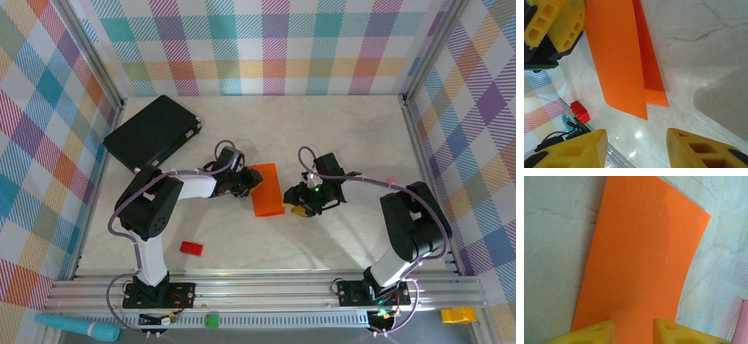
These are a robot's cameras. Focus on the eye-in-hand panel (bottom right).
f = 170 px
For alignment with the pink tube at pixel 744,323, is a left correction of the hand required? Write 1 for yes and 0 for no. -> 0
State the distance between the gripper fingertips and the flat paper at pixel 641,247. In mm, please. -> 45 millimeters
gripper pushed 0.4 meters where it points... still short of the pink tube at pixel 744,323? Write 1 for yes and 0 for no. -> 0
